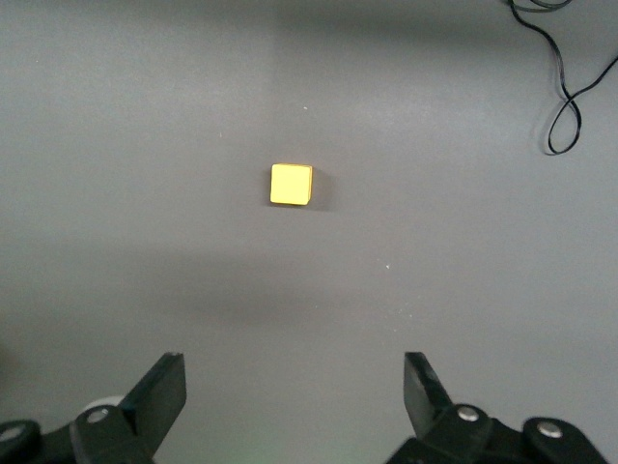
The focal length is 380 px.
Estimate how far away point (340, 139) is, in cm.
52.5
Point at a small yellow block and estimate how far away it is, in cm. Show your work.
Location: (291, 184)
Edges: (272, 183), (311, 185)
Size in the image = sqrt((311 - 272)^2 + (185 - 183)^2) = 39 px
True size: about 5.2 cm
Distance = focal length * true size / size in the image = 380 * 5.2 / 39 = 50.7 cm
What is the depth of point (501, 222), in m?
0.530
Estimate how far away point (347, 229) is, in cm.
54.9
